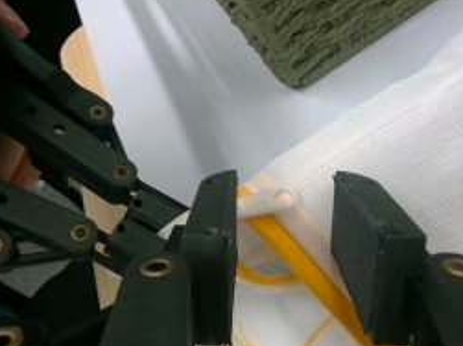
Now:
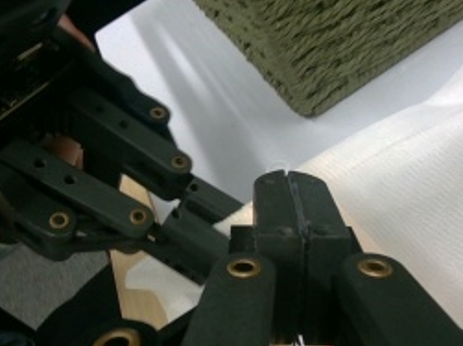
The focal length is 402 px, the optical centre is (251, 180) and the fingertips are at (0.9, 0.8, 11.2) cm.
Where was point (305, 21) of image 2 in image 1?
out of view
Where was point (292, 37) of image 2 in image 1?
out of view
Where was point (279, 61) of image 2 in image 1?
[259, 26]
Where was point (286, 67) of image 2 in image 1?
[268, 32]
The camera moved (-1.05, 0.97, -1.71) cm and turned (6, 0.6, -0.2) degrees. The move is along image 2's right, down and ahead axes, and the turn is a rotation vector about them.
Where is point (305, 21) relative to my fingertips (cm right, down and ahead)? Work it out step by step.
Same point in image 1: out of view, so can't triangulate
Estimated depth ≈ 16.7 cm
Right of the camera = (x − centre x) × depth / focal length = (305 − 251) × 16.7 / 402 = 2.2 cm
Down from the camera = (y − centre y) × depth / focal length = (21 − 180) × 16.7 / 402 = -6.6 cm
From the fingertips = (right, down, depth) − fingertips = (2.2, -6.6, 16.7) − (0.9, 0.8, 11.2) = (1.3, -7.4, 5.5) cm
Between the fingers? no
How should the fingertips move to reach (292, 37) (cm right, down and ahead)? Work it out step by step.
Same point in image 1: out of view, so can't triangulate
Estimated depth ≈ 17.0 cm
Right of the camera = (x − centre x) × depth / focal length = (292 − 251) × 17.0 / 402 = 1.7 cm
Down from the camera = (y − centre y) × depth / focal length = (37 − 180) × 17.0 / 402 = -6.0 cm
From the fingertips = (right, down, depth) − fingertips = (1.7, -6.0, 17.0) − (0.9, 0.8, 11.2) = (0.8, -6.8, 5.8) cm
Between the fingers? no
